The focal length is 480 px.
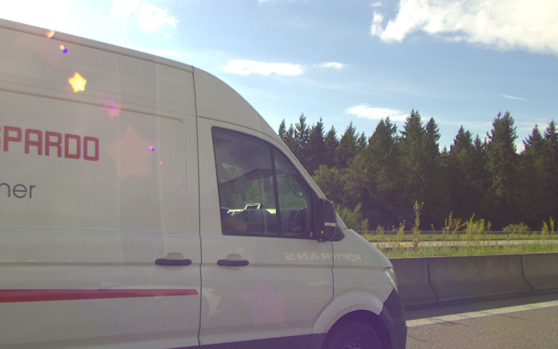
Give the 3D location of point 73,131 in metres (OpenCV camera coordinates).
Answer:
(-1.18, -0.24, 2.63)

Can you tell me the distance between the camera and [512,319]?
793 cm

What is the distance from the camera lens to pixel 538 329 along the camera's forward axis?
23.8 ft

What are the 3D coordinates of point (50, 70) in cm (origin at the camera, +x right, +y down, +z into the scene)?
(-130, -57, 262)

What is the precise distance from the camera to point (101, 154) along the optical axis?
2796mm

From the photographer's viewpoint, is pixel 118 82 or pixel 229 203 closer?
pixel 118 82

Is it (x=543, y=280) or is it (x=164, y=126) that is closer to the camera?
(x=164, y=126)

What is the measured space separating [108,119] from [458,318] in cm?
689

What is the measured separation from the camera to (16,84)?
2502mm

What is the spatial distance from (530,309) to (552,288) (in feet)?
13.0

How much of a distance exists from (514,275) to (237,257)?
416 inches

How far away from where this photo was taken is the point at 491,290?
1116cm

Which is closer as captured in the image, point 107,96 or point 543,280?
point 107,96

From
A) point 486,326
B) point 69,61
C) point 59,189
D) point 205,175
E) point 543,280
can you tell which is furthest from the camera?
point 543,280

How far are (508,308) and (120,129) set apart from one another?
8125 millimetres

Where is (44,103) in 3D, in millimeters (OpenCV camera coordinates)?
(-1325, -391, 2581)

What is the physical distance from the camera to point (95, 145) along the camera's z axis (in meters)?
2.68

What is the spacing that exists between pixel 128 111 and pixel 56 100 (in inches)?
17.3

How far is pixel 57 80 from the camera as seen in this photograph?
8.72 feet

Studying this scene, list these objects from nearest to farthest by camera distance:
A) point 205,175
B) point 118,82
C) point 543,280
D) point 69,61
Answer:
point 69,61 → point 118,82 → point 205,175 → point 543,280

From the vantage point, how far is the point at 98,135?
2803 millimetres

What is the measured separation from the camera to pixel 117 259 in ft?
8.74

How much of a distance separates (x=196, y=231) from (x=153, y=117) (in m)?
0.75
